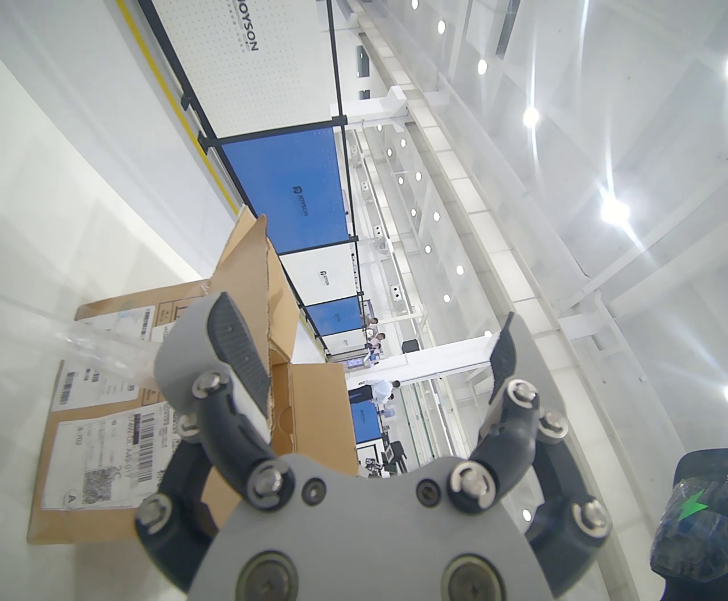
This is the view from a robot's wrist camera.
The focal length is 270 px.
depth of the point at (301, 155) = 238 centimetres
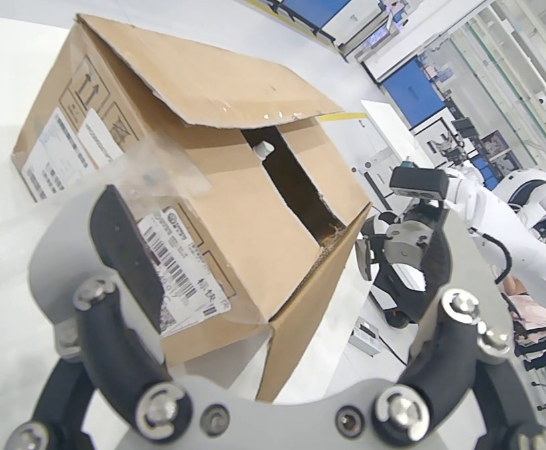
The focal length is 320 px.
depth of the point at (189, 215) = 20 centimetres
